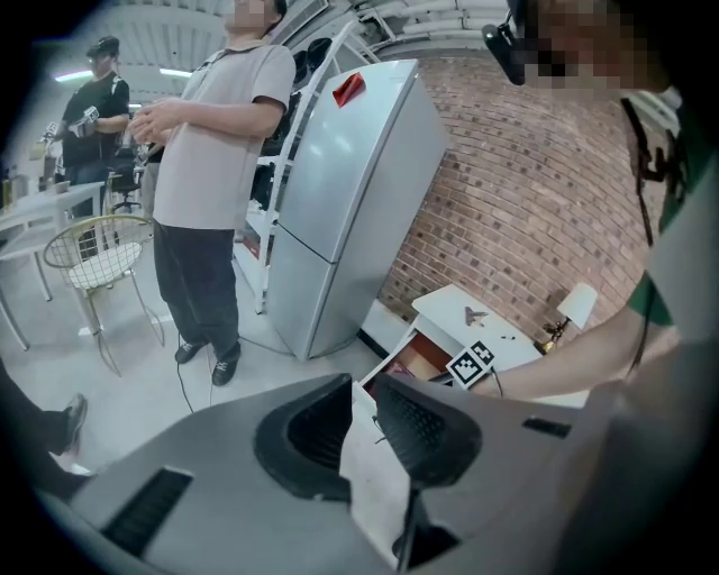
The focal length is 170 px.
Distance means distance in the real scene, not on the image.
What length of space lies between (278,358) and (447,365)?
0.949 m

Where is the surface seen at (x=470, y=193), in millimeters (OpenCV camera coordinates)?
(614, -526, 786)

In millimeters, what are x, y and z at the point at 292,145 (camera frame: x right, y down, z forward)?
(-360, -752, 707)

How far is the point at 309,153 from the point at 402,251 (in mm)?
780

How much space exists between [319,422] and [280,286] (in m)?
0.970

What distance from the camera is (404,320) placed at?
44.81 inches

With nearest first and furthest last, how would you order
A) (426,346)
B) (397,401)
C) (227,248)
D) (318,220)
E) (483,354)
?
1. (397,401)
2. (483,354)
3. (227,248)
4. (426,346)
5. (318,220)

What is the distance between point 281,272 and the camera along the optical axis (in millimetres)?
899

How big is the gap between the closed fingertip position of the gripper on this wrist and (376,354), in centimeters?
123.4

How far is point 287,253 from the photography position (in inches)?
32.87

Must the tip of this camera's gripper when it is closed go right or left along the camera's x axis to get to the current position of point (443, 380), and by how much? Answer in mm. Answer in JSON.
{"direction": "right", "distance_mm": 184}

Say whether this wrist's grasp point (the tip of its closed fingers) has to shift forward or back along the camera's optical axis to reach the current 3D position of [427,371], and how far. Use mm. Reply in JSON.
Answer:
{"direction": "forward", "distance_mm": 456}

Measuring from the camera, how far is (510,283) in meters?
0.720

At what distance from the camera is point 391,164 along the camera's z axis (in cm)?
56.5

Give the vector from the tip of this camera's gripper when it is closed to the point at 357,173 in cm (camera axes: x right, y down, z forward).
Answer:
(-1.8, -43.7, 40.0)

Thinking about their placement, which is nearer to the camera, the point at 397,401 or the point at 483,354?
the point at 397,401

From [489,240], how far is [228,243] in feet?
3.789

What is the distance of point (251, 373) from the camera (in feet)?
2.533

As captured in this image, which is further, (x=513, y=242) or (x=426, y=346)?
(x=513, y=242)

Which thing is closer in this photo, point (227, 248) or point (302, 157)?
point (227, 248)

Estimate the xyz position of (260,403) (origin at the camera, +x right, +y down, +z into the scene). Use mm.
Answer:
(-45, 53, 61)

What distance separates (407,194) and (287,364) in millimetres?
1145

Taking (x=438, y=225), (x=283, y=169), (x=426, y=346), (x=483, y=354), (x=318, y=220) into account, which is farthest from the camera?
(x=438, y=225)

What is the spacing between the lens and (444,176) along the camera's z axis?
0.854 meters

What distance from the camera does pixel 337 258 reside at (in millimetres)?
664

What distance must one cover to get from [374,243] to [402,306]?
0.535 metres

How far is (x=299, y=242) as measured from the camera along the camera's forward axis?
752 mm
